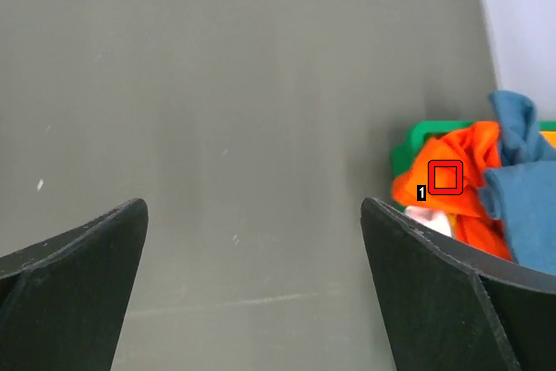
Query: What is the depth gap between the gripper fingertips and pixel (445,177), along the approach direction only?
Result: About 11.1 cm.
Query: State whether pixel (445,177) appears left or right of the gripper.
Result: Right.
